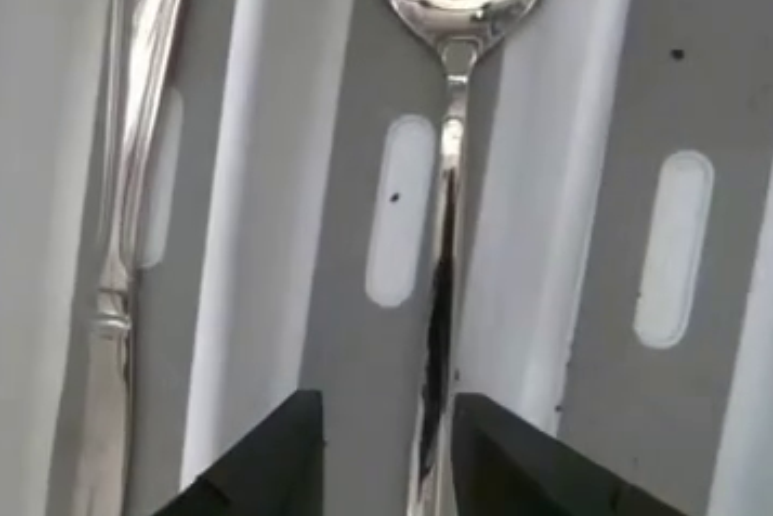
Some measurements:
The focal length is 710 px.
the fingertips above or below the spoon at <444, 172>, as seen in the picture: below
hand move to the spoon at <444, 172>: 16 mm to the right, 27 mm up, 62 mm forward
